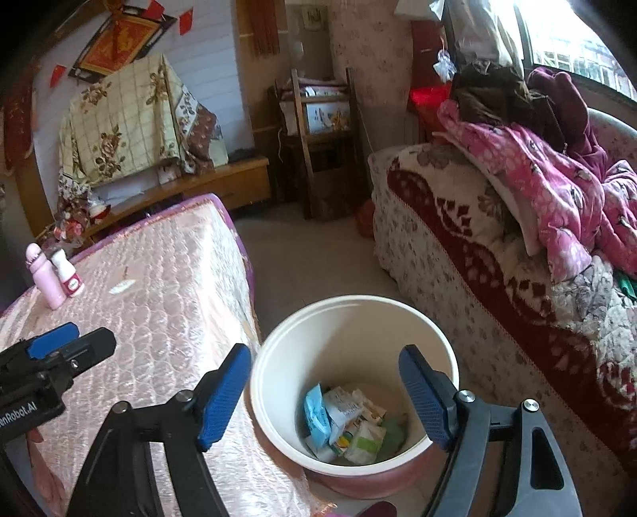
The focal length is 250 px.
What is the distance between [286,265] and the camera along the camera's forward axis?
1118 millimetres

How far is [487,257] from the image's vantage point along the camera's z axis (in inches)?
15.48

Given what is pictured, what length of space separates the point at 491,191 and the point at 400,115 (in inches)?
43.08

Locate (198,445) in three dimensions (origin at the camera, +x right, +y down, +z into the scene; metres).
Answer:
(-0.037, 0.049, 0.053)

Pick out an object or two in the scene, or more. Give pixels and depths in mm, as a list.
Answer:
- sofa (478, 247): 415 mm
- cream bucket (278, 349): 344 mm

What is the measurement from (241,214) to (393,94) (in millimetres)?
1292

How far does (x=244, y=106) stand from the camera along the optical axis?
1296 millimetres

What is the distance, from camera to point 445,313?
1.972 feet

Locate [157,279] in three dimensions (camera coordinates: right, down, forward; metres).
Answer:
(-0.272, -0.002, 0.338)

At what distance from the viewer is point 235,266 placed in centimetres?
58.4

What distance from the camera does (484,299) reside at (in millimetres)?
398

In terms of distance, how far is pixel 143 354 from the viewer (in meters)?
0.218

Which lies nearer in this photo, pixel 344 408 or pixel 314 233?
pixel 344 408

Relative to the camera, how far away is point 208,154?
4.086 ft

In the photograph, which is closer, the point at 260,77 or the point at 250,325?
the point at 250,325

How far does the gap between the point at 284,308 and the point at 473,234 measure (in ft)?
2.261

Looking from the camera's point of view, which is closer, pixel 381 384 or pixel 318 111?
pixel 381 384

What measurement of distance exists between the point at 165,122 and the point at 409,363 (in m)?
1.649
